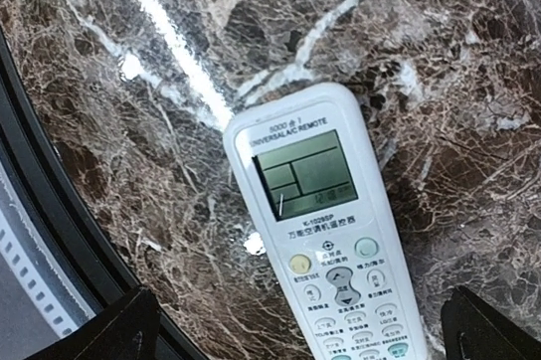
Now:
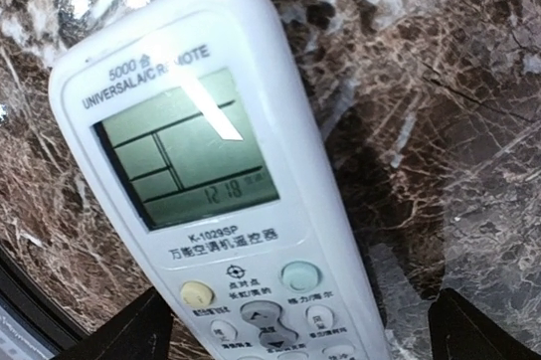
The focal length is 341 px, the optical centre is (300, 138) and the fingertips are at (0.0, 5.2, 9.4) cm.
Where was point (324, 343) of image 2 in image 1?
[377, 303]
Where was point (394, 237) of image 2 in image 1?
[421, 238]
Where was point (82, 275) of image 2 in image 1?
[191, 274]
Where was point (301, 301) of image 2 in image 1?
[365, 267]
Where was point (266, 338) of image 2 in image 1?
[340, 296]
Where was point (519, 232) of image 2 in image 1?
[508, 237]
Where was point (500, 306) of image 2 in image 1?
[503, 300]
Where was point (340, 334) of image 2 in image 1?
[388, 295]
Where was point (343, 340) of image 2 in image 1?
[389, 300]
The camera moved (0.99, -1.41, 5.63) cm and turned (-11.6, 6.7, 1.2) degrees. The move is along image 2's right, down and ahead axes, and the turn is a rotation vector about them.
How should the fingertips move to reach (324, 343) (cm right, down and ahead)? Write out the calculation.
Same point in image 1: (377, 303)
Lens distortion: significant, but it mostly cancels in the depth
With the camera's turn undone = (377, 303) rotated by (11.6, -6.7, -1.2) degrees = (334, 221)
Parallax in y = 221 - 343 = -122 px
Pixels from centre = 221 - 138 = 83 px
Depth = (focal length × move down - pixels from centre × move ahead) / parallax = (341 × (-1.41) - 83 × 5.63) / (-122) = (-480.81 - 467.29) / (-122) = -948.1 / (-122) = 7.8 cm
Right of the camera ≈ 0.6 cm
Down from the camera ≈ 5.3 cm
Offset = (right, down, depth) - fingertips = (0.6, 5.3, 7.8) - (0.0, 5.2, 9.4) = (0.6, 0.1, -1.6) cm
Would the fingertips close on that exact spot? yes
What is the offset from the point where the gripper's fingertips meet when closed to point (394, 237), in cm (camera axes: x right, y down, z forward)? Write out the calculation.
Same point in image 1: (421, 238)
Lens distortion: too large to triangulate
Depth ≈ 8.8 cm
Right of the camera ≈ 2.5 cm
Down from the camera ≈ 2.7 cm
Offset = (right, down, depth) - fingertips = (2.5, 2.7, 8.8) - (0.0, 5.2, 9.4) = (2.5, -2.5, -0.6) cm
Would the fingertips close on that exact spot? no
